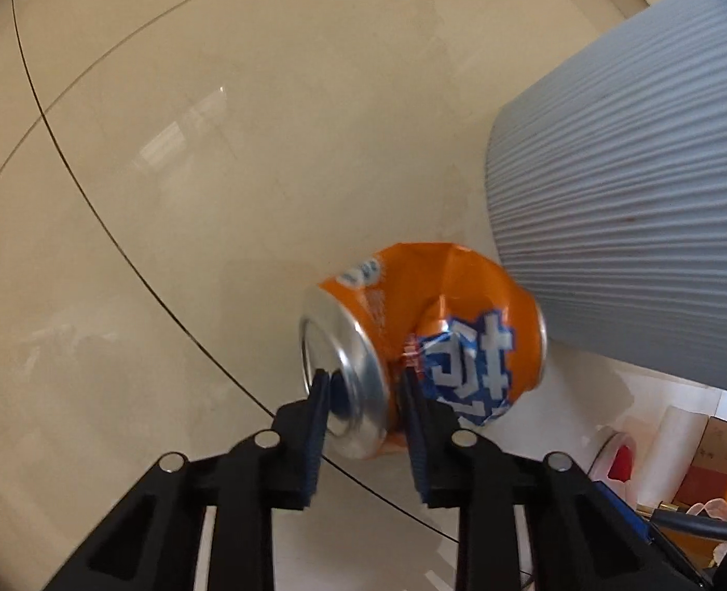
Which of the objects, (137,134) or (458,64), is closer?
(137,134)

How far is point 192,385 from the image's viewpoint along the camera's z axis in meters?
0.132

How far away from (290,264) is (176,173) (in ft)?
0.246

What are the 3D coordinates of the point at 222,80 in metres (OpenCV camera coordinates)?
(-0.076, -0.116, 0.131)

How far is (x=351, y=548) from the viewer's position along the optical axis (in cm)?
15.7

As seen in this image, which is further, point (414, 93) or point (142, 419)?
point (414, 93)

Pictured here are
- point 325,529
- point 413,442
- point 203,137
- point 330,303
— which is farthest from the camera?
point 325,529

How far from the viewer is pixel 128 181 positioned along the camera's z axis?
12.1 cm

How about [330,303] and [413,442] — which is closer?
[413,442]

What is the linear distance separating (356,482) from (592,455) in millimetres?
234

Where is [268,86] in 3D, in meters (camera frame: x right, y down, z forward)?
(-0.050, -0.110, 0.137)

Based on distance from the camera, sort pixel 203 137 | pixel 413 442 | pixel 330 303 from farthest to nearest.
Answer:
pixel 203 137 > pixel 330 303 > pixel 413 442

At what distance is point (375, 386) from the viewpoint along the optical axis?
10.0 cm

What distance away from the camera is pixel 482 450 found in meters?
0.070

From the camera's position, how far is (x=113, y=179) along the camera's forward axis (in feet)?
0.390

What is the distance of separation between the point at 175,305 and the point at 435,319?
4.50 inches

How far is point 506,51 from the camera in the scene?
177 millimetres

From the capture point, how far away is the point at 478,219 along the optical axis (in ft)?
0.549

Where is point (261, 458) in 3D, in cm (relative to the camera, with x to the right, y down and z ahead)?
(-2.5, 4.0, 6.8)

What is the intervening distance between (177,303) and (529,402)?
215 mm

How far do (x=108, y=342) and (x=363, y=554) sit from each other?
0.198 metres

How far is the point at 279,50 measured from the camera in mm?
138
